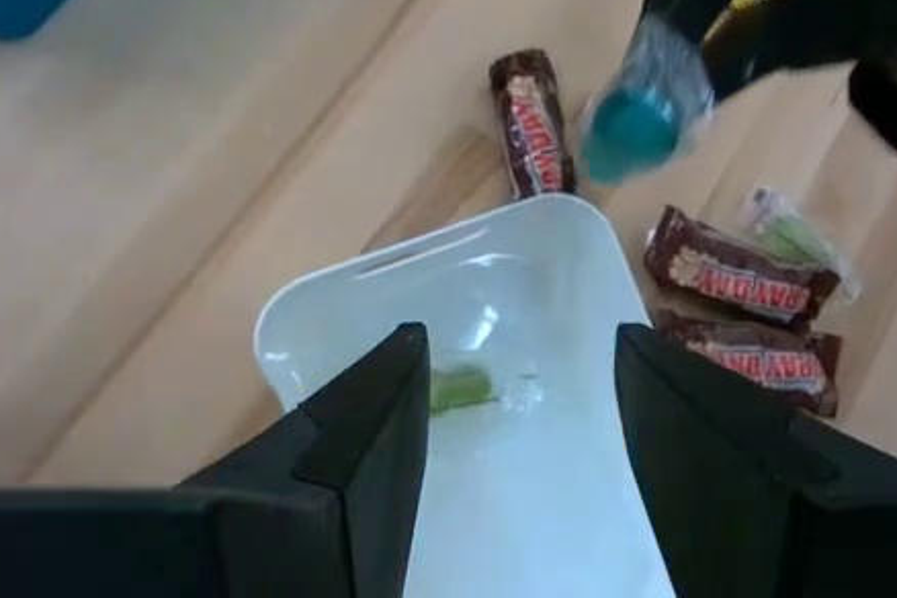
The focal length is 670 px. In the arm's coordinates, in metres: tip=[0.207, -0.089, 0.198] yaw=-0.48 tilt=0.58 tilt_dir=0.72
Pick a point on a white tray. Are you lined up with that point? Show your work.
White tray: at (515, 283)
Where the gripper would land: (386, 356)
Gap right in the picture: about 0.059 m
Gap up in the picture: about 0.035 m
Picture right, in the arm's axes = (cos(yaw), sin(yaw)) = (cos(-0.48), sin(-0.48)) = (0.887, -0.462)
Picture up, in the arm's axes = (-sin(yaw), cos(yaw)) = (0.462, 0.887)
Move = gap right * picture right + gap up * picture up = 0.059 * (0.887, -0.462) + 0.035 * (0.462, 0.887) = (0.069, 0.004) m
Goal = tip + move = (0.207, -0.089) + (0.069, 0.004) = (0.276, -0.085) m
Length of the move = sqrt(0.069^2 + 0.004^2) = 0.069 m
Lined up (within 0.02 m)? 0.069 >= 0.02, so no
